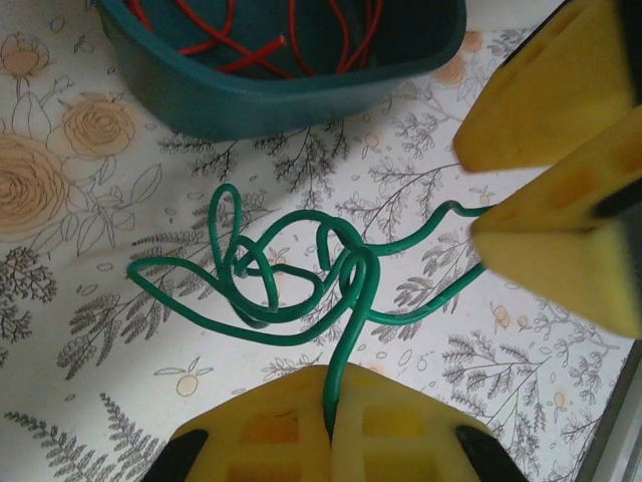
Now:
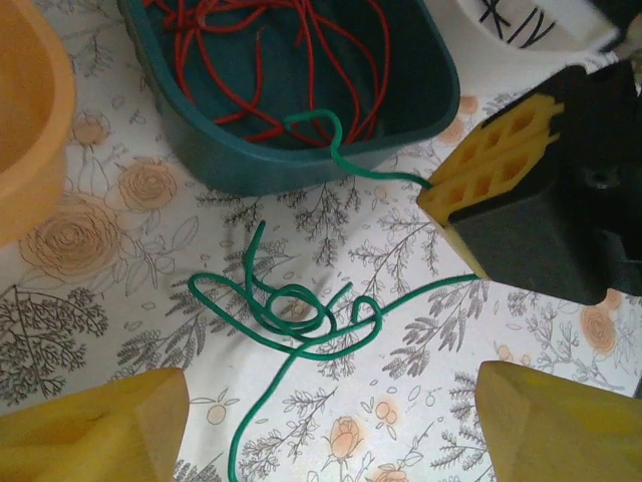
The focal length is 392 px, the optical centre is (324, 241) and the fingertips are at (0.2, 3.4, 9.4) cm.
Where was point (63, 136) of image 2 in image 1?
out of view
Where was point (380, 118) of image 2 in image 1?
[373, 53]
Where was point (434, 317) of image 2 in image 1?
[428, 277]
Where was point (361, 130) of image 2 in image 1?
[351, 64]
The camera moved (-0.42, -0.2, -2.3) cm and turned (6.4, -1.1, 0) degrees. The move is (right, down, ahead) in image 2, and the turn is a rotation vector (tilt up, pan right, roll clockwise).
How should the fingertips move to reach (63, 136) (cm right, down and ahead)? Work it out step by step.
In image 1: out of view, so can't triangulate
Depth ≈ 12.3 cm
Right of the camera ≈ -8.3 cm
Down from the camera ≈ -3.4 cm
Offset = (right, down, depth) - fingertips = (-8.3, -3.4, 12.3) - (0.2, 3.4, 9.4) = (-8.5, -6.8, 2.9) cm
Between the fingers? no
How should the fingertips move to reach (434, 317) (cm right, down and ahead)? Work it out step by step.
In image 1: (428, 277)
Lens distortion: small
Corrected for the turn = (428, 277) rotated by (-6.4, 1.1, 0) degrees = (438, 322)
Parallax in y = 322 - 317 = 5 px, too small to triangulate
Depth ≈ 24.1 cm
Right of the camera = (x - centre x) * depth / focal length = (434 - 324) * 24.1 / 392 = 6.8 cm
Down from the camera = (y - centre y) * depth / focal length = (317 - 241) * 24.1 / 392 = 4.7 cm
Offset = (right, down, depth) - fingertips = (6.8, 4.7, 24.1) - (0.2, 3.4, 9.4) = (6.6, 1.3, 14.7) cm
Between the fingers? no
